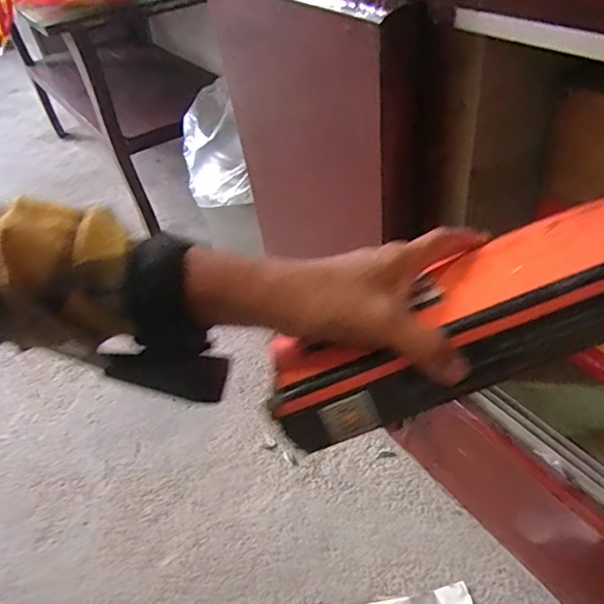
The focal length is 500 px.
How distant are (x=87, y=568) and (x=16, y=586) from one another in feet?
0.302

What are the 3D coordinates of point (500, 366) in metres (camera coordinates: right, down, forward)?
(0.109, 0.035, 0.265)

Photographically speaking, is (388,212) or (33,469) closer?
(388,212)

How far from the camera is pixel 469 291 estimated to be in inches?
11.02

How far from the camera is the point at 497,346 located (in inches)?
10.31

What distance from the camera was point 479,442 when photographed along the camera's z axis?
64.9 cm

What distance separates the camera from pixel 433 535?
2.027ft

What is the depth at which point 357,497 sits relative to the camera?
0.669 metres

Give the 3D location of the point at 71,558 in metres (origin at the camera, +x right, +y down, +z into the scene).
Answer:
(-0.302, 0.339, 0.671)

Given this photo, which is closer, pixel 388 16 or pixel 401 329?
pixel 401 329

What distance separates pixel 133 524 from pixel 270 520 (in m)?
0.191

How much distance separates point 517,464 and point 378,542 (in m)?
0.204

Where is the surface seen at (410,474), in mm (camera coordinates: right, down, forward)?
(152, 241, 679)

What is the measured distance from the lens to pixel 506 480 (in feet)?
2.035

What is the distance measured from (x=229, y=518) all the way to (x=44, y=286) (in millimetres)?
523

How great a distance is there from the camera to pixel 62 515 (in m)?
0.718

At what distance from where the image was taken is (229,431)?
77.7 centimetres

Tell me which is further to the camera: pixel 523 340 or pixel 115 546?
pixel 115 546

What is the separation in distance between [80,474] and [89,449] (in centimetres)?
4.2

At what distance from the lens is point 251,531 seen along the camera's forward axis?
2.159 feet

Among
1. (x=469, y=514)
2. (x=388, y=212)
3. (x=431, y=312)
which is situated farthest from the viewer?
(x=469, y=514)

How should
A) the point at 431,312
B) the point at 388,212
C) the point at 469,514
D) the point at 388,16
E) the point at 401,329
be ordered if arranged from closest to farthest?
the point at 401,329
the point at 431,312
the point at 388,16
the point at 388,212
the point at 469,514

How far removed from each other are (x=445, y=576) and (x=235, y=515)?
28.3cm
